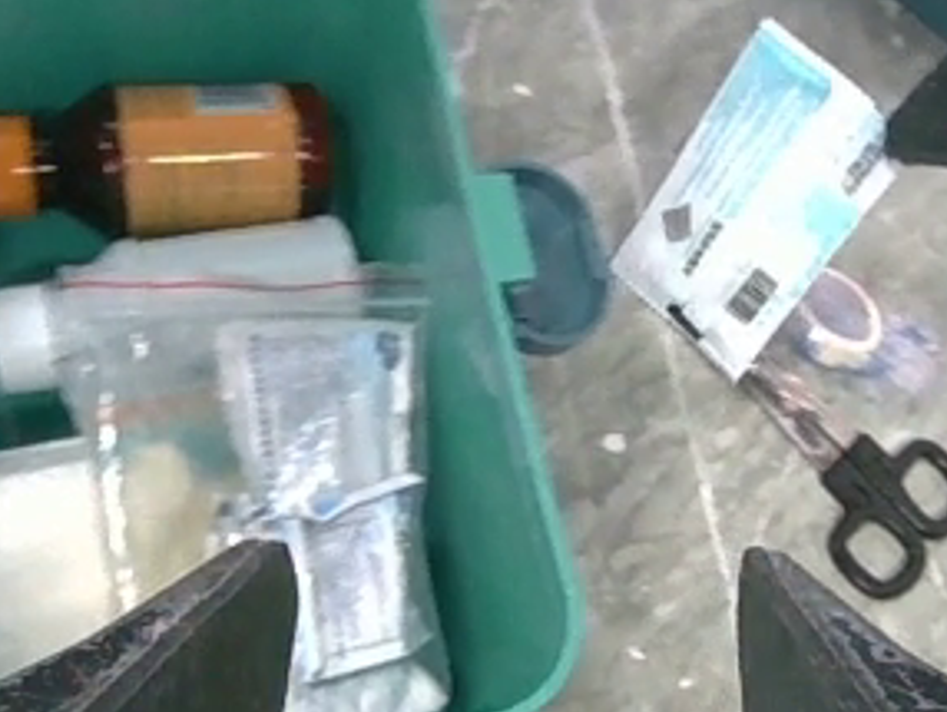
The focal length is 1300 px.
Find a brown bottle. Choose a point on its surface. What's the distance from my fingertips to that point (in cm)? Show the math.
Where the fingertips would meet: at (573, 586), depth ≈ 14.9 cm
Brown bottle: at (150, 163), depth ≈ 36.1 cm
Forward = object depth − fingertip depth = 36.1 − 14.9 = 21.2 cm
Right of the fingertips ≈ -11.6 cm
Down from the fingertips ≈ -9.1 cm
Straight-line distance = √(forward² + right² + down²) = √(21.2² + (-11.6)² + (-9.1)²) = 25.8 cm
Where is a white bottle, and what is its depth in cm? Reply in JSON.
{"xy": [296, 266], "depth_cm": 35.6}
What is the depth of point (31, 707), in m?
0.09
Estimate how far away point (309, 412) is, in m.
0.31
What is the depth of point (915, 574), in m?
0.43
